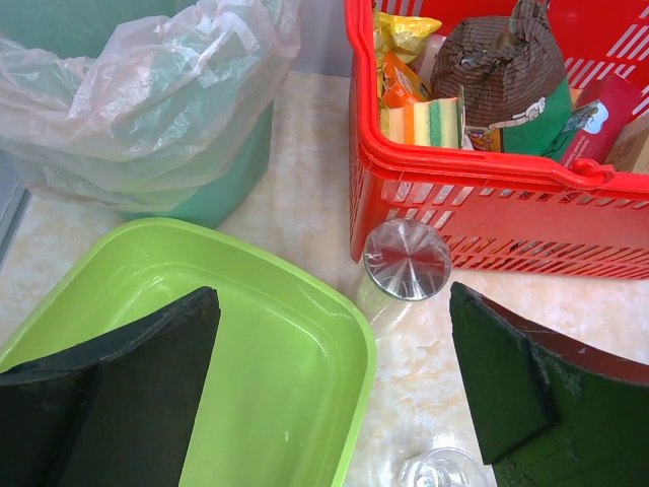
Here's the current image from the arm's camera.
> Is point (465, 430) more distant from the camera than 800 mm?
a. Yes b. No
b
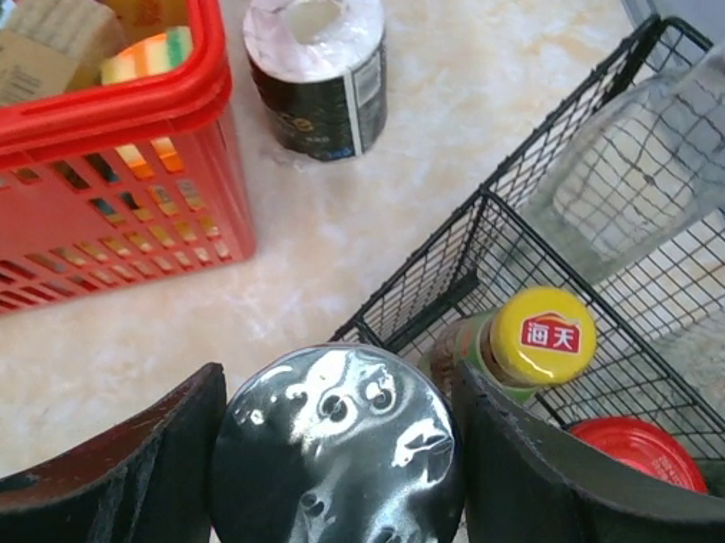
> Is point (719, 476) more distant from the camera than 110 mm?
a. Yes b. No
a
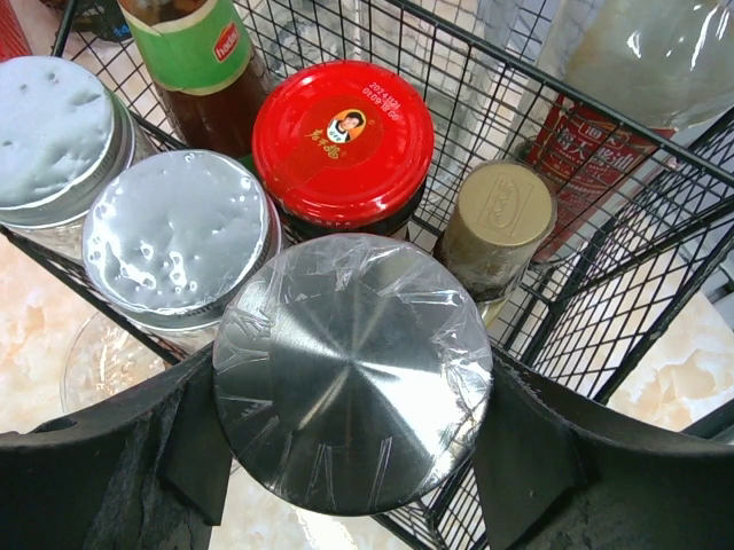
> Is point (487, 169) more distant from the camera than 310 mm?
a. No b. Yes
a
